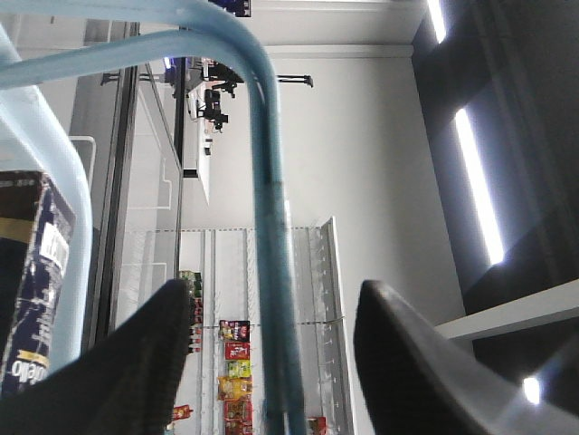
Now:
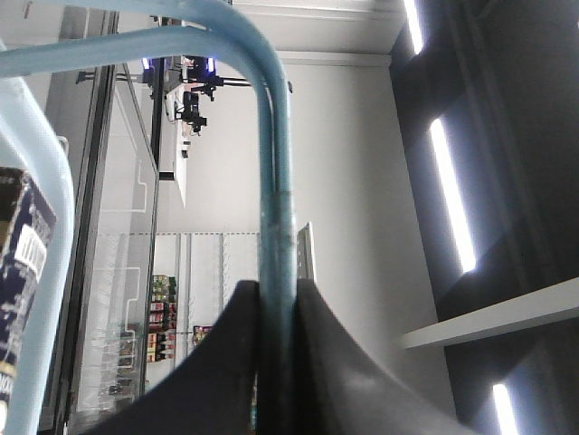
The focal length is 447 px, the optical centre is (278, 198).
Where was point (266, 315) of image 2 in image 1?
moved
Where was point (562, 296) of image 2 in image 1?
out of view
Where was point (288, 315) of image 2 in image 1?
moved
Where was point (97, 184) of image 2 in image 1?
[123, 182]
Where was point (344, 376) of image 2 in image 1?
on the gripper
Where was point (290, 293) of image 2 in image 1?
moved
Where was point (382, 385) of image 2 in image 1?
on the gripper
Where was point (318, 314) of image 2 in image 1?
on the gripper
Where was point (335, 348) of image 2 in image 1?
on the gripper
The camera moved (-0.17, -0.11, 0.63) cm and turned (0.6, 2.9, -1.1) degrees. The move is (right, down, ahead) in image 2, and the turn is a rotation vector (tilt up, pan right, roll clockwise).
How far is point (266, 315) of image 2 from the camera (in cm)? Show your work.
Same point in image 1: it moved, so can't triangulate
Estimated depth ~ 10.2 cm
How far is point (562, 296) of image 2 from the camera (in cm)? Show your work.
Same point in image 1: out of view, so can't triangulate
Estimated depth ~ 228.1 cm
